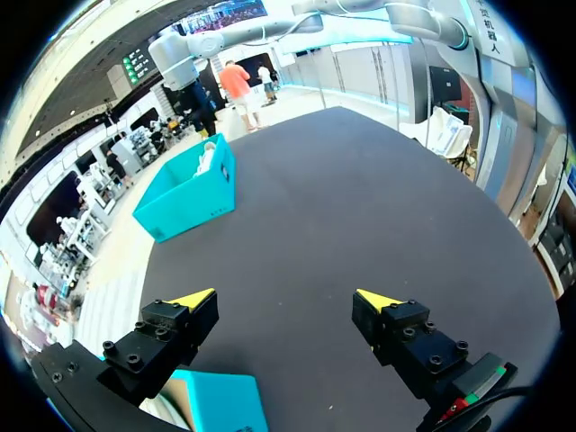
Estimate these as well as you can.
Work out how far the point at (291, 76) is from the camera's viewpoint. 6.181m.
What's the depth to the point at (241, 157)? 0.759m.
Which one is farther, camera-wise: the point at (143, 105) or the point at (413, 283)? The point at (143, 105).
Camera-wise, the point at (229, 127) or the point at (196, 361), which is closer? The point at (196, 361).
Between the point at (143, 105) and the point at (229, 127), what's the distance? 4.164m.
